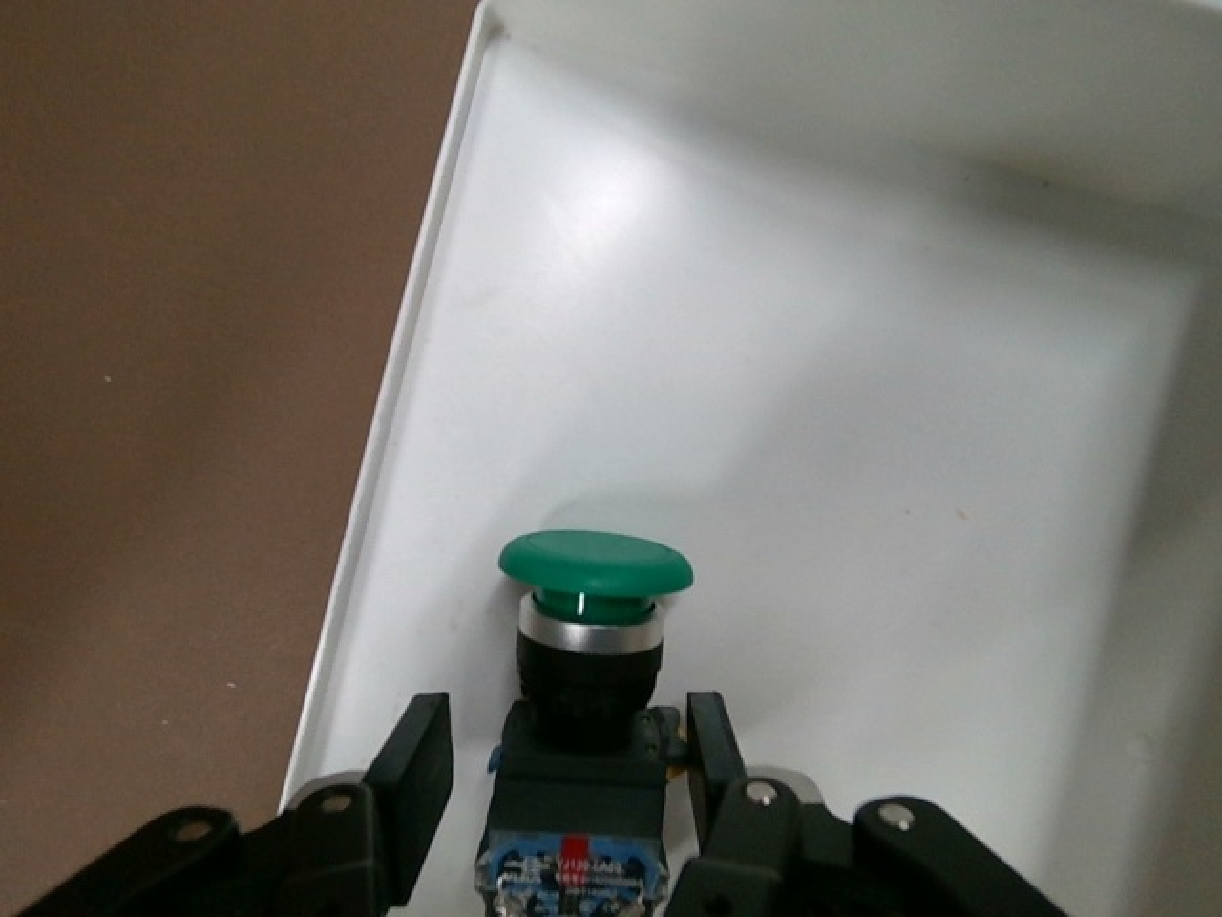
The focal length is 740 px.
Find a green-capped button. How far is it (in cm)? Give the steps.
Position in the image: (592, 577)
Edge pixels: (503, 570), (690, 585)
Size in pixels = sqrt((690 - 503)**2 + (585 - 570)**2) = 188 px
Physical size ~ 3.4 cm
Depth = focal length * physical size / size in pixels = 740 * 3.4 / 188 = 13.4 cm
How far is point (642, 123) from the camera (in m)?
0.166
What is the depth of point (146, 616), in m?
0.245
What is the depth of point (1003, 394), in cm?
17.1
